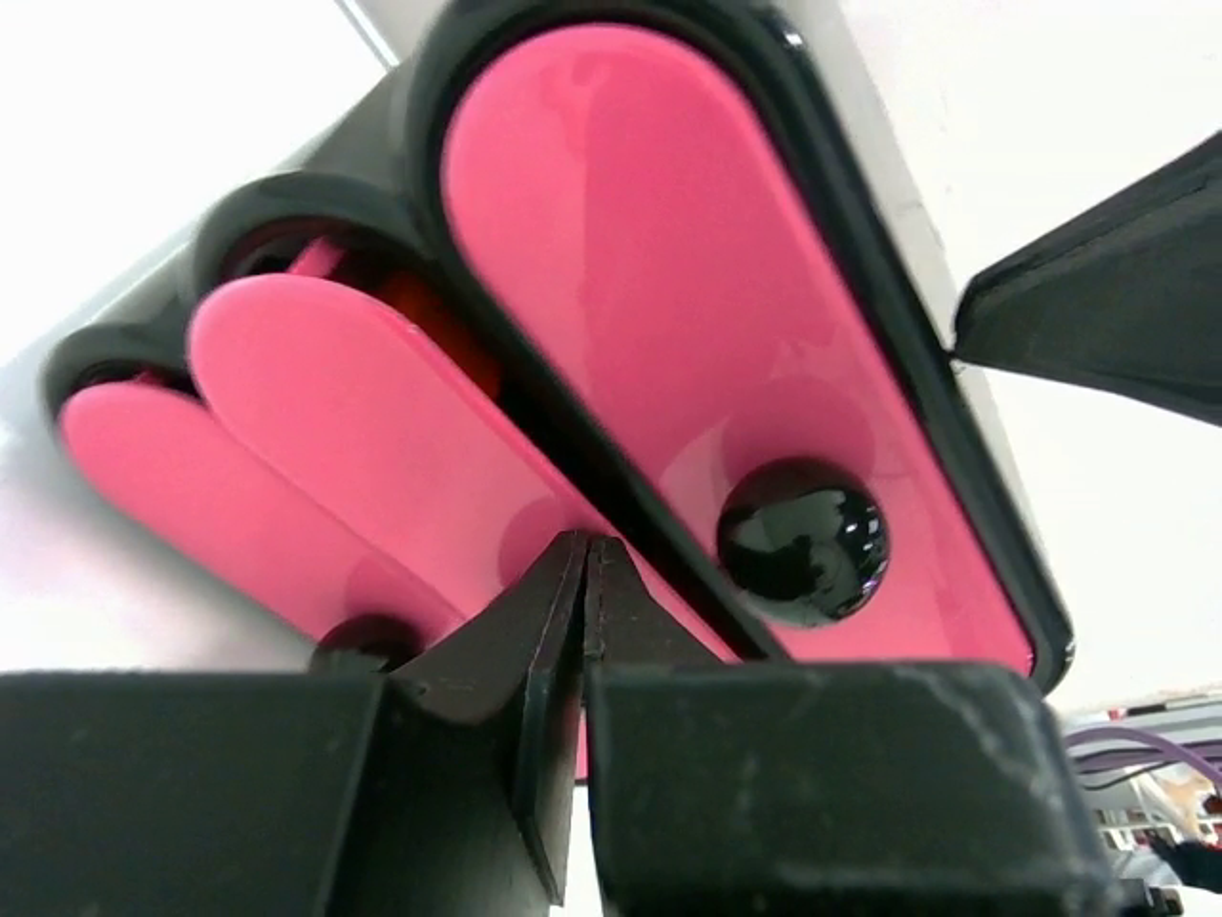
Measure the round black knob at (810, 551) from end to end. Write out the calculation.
Actual size ≈ 2.9 cm
Endpoints: (741, 482), (861, 602)
Apparent size = √((861 - 741)² + (602 - 482)²) = 170 px
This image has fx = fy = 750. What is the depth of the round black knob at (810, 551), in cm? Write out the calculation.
Depth = focal length · actual size / apparent size = 750 · 2.9 / 170 = 12.8 cm
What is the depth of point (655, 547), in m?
0.154
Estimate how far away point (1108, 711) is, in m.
0.690
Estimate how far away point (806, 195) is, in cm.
10.7
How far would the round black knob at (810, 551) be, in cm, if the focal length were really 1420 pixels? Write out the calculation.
Depth = focal length · actual size / apparent size = 1420 · 2.9 / 170 = 24.2 cm
